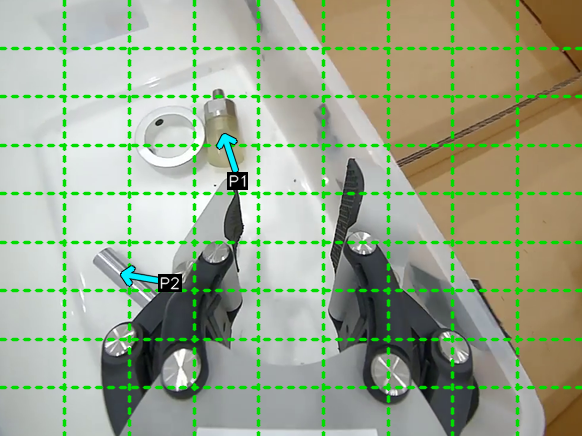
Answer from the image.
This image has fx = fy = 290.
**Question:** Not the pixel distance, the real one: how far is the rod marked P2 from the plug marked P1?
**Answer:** The real-world distance between the rod marked P2 and the plug marked P1 is approximately 10.7 cm.

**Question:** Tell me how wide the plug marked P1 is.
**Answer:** The real-world width of the plug marked P1 is close to 2.2 cm.

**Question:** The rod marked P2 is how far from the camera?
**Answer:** The estimated depth of the rod marked P2 from the camera is 17.9 cm.

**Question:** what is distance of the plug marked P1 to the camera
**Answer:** The plug marked P1 sits 20.2 cm from the camera.

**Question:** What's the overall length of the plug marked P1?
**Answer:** A ruler laid along the plug marked P1 would read about 6.0 cm.

